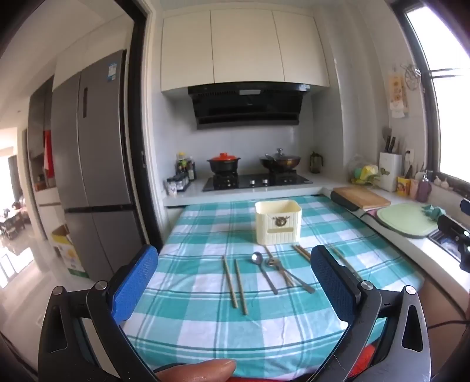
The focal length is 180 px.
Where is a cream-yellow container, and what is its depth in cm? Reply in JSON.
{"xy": [278, 219], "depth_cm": 59.9}
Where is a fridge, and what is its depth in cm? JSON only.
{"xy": [87, 118], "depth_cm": 84.3}
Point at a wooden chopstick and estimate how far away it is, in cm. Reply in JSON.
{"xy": [224, 260], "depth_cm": 56.4}
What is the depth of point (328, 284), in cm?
8.1
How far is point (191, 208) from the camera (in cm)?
105.1
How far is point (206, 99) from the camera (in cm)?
124.1
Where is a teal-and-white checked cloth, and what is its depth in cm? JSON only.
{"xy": [183, 318], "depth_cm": 33.7}
